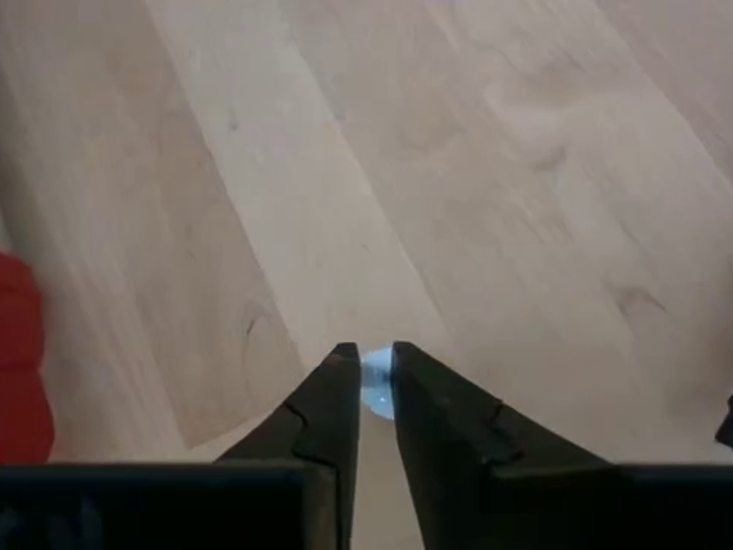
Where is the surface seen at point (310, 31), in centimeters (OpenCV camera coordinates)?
(-2.1, -8.9, 17.8)

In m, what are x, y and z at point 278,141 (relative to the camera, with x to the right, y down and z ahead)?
(-0.031, -0.047, 0.171)

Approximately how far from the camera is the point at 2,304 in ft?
0.47

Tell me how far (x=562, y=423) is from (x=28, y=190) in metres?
0.20

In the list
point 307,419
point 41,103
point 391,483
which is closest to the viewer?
point 307,419

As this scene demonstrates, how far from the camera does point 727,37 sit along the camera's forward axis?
0.16 meters

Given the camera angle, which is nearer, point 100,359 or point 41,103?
point 100,359

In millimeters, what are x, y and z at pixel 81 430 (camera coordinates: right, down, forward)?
(-96, 52, 158)

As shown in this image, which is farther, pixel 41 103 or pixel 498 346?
pixel 41 103

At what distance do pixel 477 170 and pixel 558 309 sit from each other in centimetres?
5.0

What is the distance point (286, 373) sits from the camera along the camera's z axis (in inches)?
6.12

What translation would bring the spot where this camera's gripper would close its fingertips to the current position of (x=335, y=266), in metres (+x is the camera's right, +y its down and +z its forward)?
(-0.012, -0.022, 0.051)

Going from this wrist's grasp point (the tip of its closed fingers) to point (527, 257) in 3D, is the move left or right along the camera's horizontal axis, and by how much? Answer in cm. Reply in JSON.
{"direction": "right", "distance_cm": 4.8}

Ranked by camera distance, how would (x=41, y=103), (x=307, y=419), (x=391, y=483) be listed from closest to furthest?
(x=307, y=419) → (x=391, y=483) → (x=41, y=103)

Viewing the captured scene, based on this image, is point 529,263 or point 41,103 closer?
point 529,263

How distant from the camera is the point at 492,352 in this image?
152mm

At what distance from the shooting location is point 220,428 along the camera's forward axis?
0.505 ft

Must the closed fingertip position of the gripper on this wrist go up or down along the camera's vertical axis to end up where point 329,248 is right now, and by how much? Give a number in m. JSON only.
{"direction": "up", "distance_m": 0.028}

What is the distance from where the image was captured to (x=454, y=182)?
0.16 m

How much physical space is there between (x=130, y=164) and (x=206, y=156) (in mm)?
30

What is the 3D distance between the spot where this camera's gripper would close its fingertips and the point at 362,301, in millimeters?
49

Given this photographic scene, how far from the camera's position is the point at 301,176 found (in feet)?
0.55

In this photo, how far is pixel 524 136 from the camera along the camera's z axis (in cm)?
16.3

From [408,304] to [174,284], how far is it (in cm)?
7.9

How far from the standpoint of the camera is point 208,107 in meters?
0.18

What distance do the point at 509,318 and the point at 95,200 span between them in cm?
15.0

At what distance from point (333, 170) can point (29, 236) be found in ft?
0.38
